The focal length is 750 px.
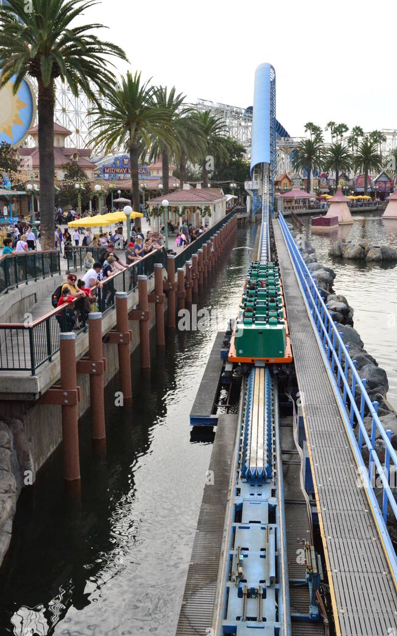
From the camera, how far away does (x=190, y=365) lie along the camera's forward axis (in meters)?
29.4

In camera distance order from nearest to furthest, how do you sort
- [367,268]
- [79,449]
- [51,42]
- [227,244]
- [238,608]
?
[238,608] < [79,449] < [51,42] < [367,268] < [227,244]

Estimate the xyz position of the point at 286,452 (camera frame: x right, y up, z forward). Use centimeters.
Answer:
(211, -321, 1784)

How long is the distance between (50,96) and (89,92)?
1.79m

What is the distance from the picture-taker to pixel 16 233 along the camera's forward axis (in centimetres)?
4208

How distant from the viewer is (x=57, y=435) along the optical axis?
19.2 meters

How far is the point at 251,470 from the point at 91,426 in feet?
26.3

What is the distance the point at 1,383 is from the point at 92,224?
67.5ft

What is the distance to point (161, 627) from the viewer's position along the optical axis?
1243 centimetres

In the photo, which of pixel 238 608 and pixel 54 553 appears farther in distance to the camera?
pixel 54 553

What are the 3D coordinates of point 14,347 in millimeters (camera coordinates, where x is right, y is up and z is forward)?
(-4224, -686, 17352)

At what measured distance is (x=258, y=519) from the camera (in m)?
13.0

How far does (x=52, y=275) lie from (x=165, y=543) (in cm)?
1350

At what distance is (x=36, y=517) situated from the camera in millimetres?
16048

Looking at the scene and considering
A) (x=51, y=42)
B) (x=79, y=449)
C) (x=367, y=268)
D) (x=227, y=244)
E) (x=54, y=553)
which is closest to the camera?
(x=54, y=553)

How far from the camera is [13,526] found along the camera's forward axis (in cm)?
1557

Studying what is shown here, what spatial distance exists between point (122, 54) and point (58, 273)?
10139 millimetres

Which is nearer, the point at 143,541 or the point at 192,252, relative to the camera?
the point at 143,541

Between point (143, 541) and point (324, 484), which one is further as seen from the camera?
point (143, 541)

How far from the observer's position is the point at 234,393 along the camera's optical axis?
81.2 feet

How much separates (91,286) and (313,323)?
7.52m

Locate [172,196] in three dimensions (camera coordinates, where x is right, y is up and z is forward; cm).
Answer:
(-216, 1021, 6377)

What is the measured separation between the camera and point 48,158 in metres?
29.9
